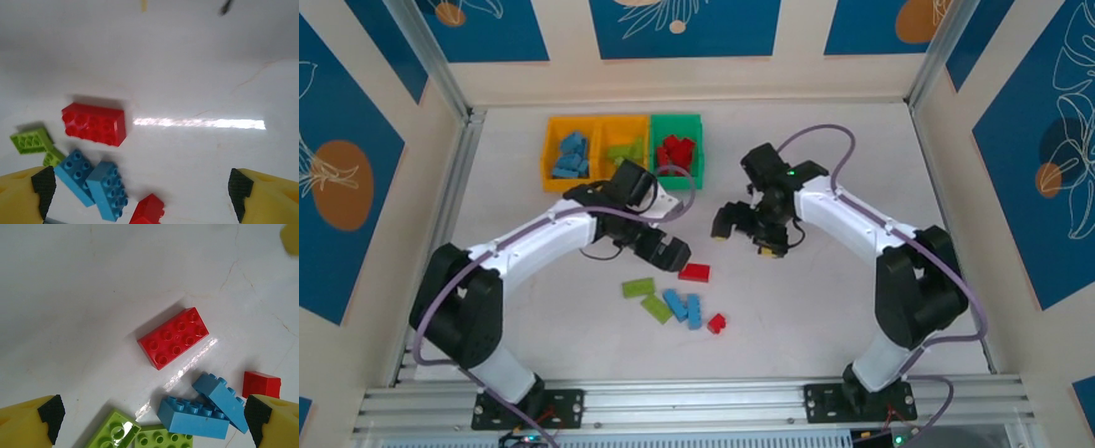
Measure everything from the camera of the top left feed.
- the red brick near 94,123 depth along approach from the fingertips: 9.1 centimeters
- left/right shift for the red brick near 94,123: left by 4.5 centimeters
